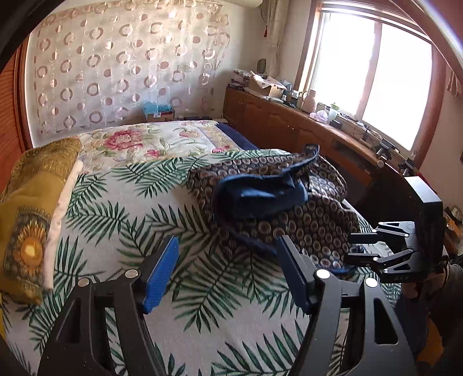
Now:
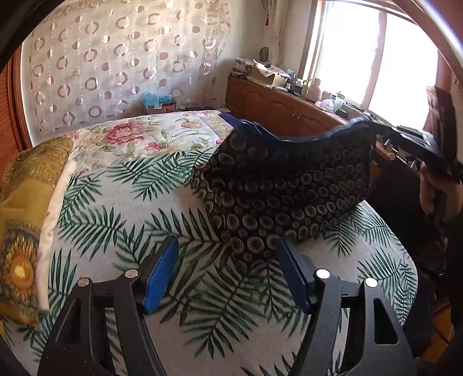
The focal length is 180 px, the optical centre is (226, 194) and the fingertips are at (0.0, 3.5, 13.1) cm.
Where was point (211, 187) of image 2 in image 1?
[204, 187]
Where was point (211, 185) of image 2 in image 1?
[204, 186]
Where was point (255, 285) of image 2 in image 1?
[240, 270]
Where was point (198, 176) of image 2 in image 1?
[193, 178]
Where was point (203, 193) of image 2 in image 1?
[197, 193]
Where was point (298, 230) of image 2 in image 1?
[286, 227]
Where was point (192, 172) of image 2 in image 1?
[188, 175]
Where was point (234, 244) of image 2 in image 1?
[221, 233]
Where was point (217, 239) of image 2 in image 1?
[207, 231]
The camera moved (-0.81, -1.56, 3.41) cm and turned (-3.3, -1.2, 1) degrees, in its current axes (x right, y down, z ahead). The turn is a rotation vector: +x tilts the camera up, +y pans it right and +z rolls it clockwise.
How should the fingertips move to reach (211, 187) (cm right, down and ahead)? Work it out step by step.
Match in image 1: (204, 187)
Lens distortion: small
With the camera's turn undone = (204, 187) rotated by (3.3, 1.2, -1) degrees = (208, 177)
Parallax in y = 177 − 187 = -10 px
Pixels from centre = 177 − 194 = -17 px
Depth = (focal length × move down − pixels from centre × move ahead) / parallax = (180 × (-1.56) − (-17) × 3.41) / (-10) = (-280.8 − (-57.97)) / (-10) = -222.83 / (-10) = 22.3 cm
Right of the camera ≈ -2.0 cm
Down from the camera ≈ -1.0 cm
From the fingertips = (right, down, depth) − fingertips = (-2.0, -1.0, 22.3) − (0.0, 3.5, 13.1) = (-2.0, -4.5, 9.2) cm
Would the fingertips close on that exact spot? no
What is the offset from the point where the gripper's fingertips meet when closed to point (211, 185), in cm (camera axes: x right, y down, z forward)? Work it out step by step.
Match in image 1: (204, 186)
Lens distortion: small
With the camera's turn undone = (204, 186) rotated by (3.3, 1.2, -1) degrees = (208, 176)
Parallax in y = 176 − 185 = -9 px, too small to triangulate
Estimated depth ≈ 21.8 cm
Right of the camera = (x − centre x) × depth / focal length = (211 − 226) × 21.8 / 180 = -1.8 cm
Down from the camera = (y − centre y) × depth / focal length = (185 − 194) × 21.8 / 180 = -1.1 cm
From the fingertips = (right, down, depth) − fingertips = (-1.8, -1.1, 21.8) − (0.0, 3.5, 13.1) = (-1.8, -4.6, 8.7) cm
Would the fingertips close on that exact spot? no
